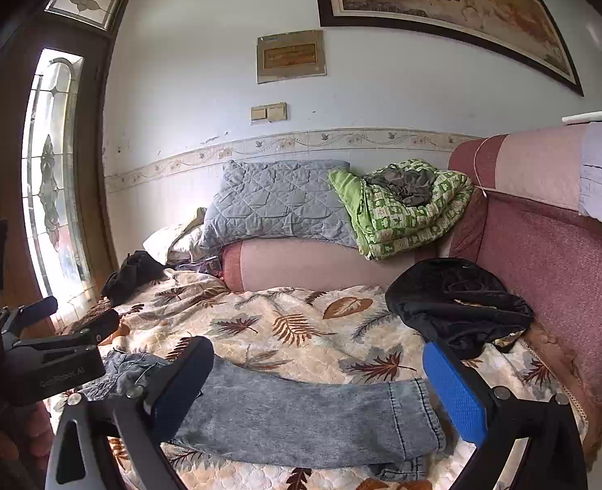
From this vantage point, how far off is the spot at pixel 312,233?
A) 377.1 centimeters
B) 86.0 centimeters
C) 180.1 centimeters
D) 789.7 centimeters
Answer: B
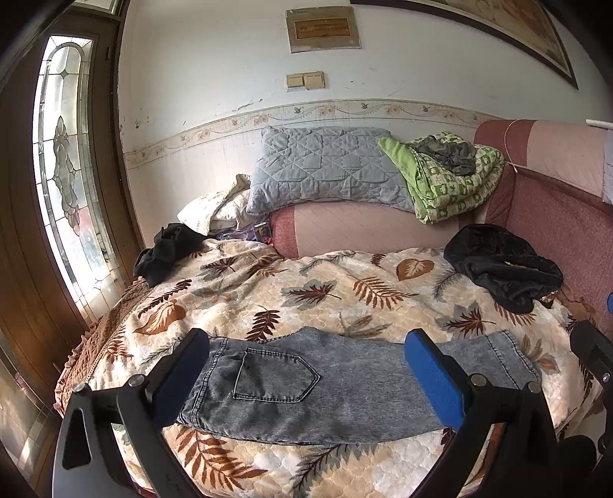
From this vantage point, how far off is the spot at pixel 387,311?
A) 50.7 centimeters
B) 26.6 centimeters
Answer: A
